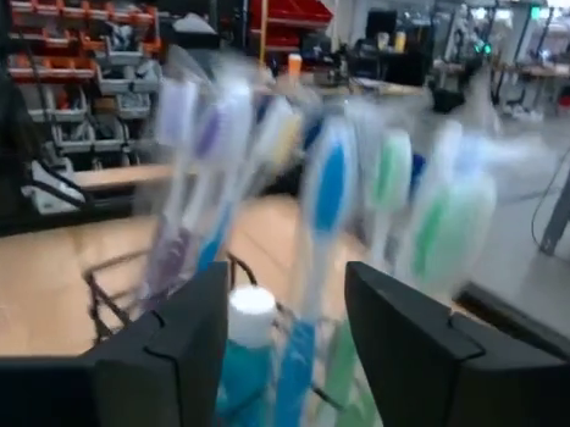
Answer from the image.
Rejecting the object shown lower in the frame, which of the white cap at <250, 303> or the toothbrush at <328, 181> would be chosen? the toothbrush
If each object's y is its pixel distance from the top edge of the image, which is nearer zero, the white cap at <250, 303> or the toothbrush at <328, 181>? the toothbrush
